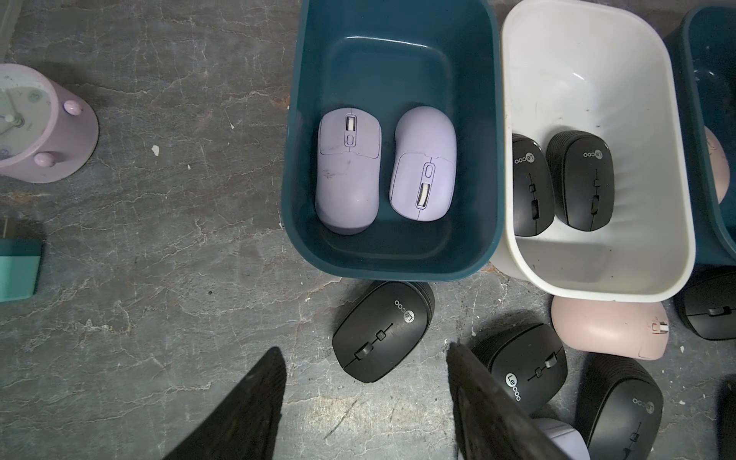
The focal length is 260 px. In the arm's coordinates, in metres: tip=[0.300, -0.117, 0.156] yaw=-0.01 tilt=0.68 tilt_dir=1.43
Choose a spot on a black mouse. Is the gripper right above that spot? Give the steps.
Black mouse: pixel (381, 329)
Spot straight below the gripper: (352, 317)
Offset right in the picture ≈ 0.024 m
Offset up in the picture ≈ -0.009 m
Picture right, in the arm's axes = (cos(yaw), sin(yaw)) = (cos(-0.01), sin(-0.01)) = (1.000, -0.010)
Picture up, in the arm's axes = (-sin(yaw), cos(yaw)) = (0.010, 1.000)
Move = offset right * picture right + offset up * picture up = 0.024 * (1.000, -0.010) + (-0.009) * (0.010, 1.000) = (0.024, -0.009) m
New position = tip + move = (0.300, -0.117) + (0.024, -0.009) = (0.324, -0.126) m
Length of the move = sqrt(0.024^2 + (-0.009)^2) = 0.026 m
Lined up (within 0.02 m)? 0.026 >= 0.02, so no
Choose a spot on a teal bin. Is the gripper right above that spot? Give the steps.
Teal bin: pixel (384, 58)
Spot straight below the gripper: (352, 317)
Offset right in the picture ≈ 0.034 m
Offset up in the picture ≈ 0.243 m
Picture right, in the arm's axes = (cos(yaw), sin(yaw)) = (cos(-0.01), sin(-0.01)) = (1.000, -0.010)
Picture up, in the arm's axes = (-sin(yaw), cos(yaw)) = (0.010, 1.000)
Move = offset right * picture right + offset up * picture up = 0.034 * (1.000, -0.010) + 0.243 * (0.010, 1.000) = (0.036, 0.243) m
New position = tip + move = (0.300, -0.117) + (0.036, 0.243) = (0.336, 0.126) m
Length of the move = sqrt(0.036^2 + 0.243^2) = 0.246 m
Lined up (within 0.02 m)? 0.246 >= 0.02, so no
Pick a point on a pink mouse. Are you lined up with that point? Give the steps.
Pink mouse: pixel (614, 328)
Spot straight below the gripper: (352, 317)
Offset right in the picture ≈ 0.229 m
Offset up in the picture ≈ -0.013 m
Picture right, in the arm's axes = (cos(yaw), sin(yaw)) = (cos(-0.01), sin(-0.01)) = (1.000, -0.010)
Picture up, in the arm's axes = (-sin(yaw), cos(yaw)) = (0.010, 1.000)
Move = offset right * picture right + offset up * picture up = 0.229 * (1.000, -0.010) + (-0.013) * (0.010, 1.000) = (0.229, -0.015) m
New position = tip + move = (0.300, -0.117) + (0.229, -0.015) = (0.529, -0.132) m
Length of the move = sqrt(0.229^2 + (-0.015)^2) = 0.229 m
Lined up (within 0.02 m)? 0.229 >= 0.02, so no
